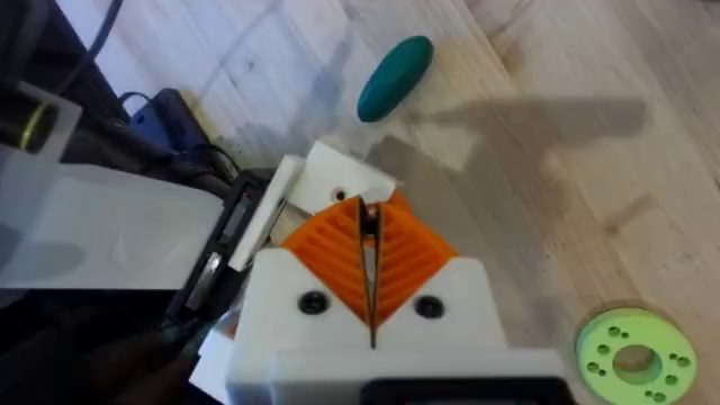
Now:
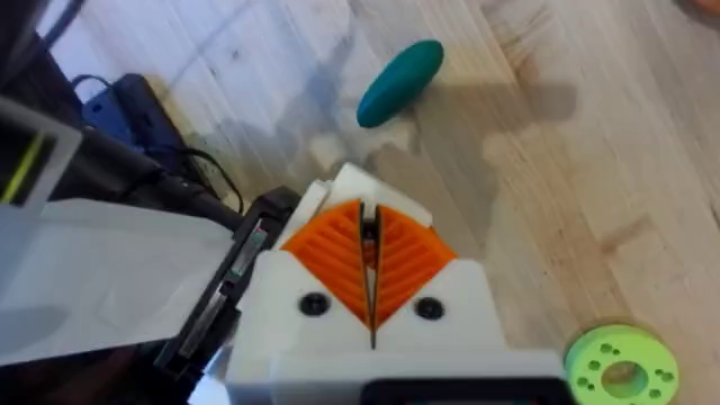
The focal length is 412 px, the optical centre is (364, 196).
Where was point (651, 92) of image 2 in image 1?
[642, 69]
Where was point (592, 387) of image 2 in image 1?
[603, 373]
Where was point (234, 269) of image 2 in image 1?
[225, 232]
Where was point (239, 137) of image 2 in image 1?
[257, 139]
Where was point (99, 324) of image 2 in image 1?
[106, 263]
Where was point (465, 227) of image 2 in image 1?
[464, 212]
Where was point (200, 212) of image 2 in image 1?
[199, 185]
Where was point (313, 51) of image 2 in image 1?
[317, 57]
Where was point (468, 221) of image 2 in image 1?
[467, 206]
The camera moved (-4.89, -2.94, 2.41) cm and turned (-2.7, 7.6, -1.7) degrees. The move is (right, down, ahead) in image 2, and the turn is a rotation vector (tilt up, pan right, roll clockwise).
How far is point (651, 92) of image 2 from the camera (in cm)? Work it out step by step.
Same point in image 1: (642, 69)
Lens distortion: small
With the camera's turn undone = (642, 69) rotated by (2.7, -7.6, 1.7) degrees = (575, 65)
Disparity in x = 575 - 651 = -76 px
Pixels from centre = 575 - 364 = 211 px
Depth = (focal length * move right - pixels from centre * move ahead) / disparity = (412 * (-4.89) - 211 * 2.41) / (-76) = (-2014.68 - 508.51) / (-76) = -2523.19 / (-76) = 33.2 cm
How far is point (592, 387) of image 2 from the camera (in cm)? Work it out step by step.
Same point in image 1: (603, 373)
Lens distortion: small
With the camera's turn undone = (603, 373) rotated by (2.7, -7.6, 1.7) degrees = (527, 346)
Disparity in x = 527 - 592 = -65 px
Pixels from centre = 527 - 364 = 163 px
Depth = (focal length * move right - pixels from centre * move ahead) / disparity = (412 * (-4.89) - 163 * 2.41) / (-65) = (-2014.68 - 392.83) / (-65) = -2407.51 / (-65) = 37.0 cm
